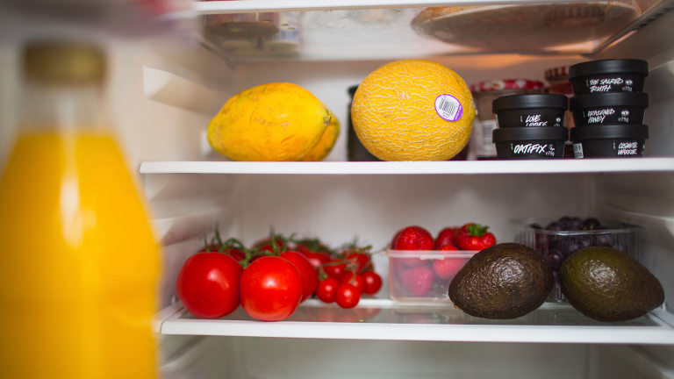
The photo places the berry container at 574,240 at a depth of seven hundred fifty-nine millimetres.
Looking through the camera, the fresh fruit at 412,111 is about seven hundred twelve millimetres away.
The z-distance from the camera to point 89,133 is three hundred sixty-five millimetres.
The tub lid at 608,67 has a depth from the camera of seven hundred six millimetres.
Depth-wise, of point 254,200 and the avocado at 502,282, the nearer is the avocado at 502,282.
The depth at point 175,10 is three hundred seventy-seven millimetres.
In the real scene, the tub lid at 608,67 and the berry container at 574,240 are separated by two hundred eight millimetres, point to point.
